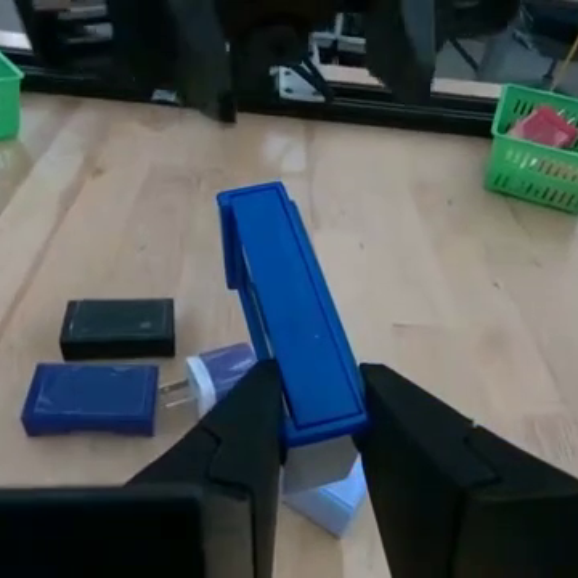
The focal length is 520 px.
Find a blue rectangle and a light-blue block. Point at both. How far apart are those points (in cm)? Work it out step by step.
Blue rectangle: pixel (87, 398), depth: about 25.1 cm
Light-blue block: pixel (329, 503), depth: about 21.5 cm
Offset in the image plane: about 11.9 cm
Depth offset = 25.1 - 21.5 = 3.6 cm
Straight-line distance = sqrt(offset in the image plane^2 + depth offset^2) = sqrt(11.9^2 + 3.6^2) = 12.4 cm
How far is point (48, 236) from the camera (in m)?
0.369
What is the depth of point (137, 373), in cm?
26.5
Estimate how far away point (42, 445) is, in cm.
24.8
